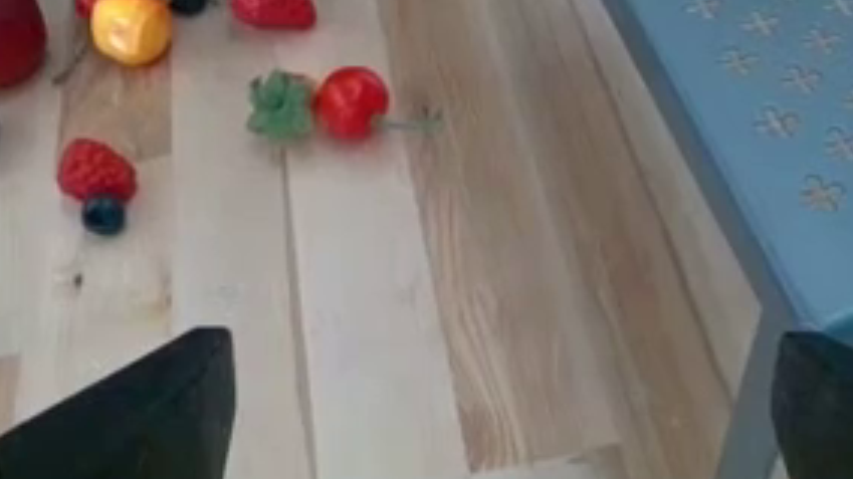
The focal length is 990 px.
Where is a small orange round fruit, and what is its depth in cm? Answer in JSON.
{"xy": [128, 7], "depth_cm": 38.4}
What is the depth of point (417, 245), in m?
0.33
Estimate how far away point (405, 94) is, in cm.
37.0
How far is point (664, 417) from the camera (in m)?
0.28
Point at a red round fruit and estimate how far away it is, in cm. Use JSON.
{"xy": [348, 97], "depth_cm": 34.9}
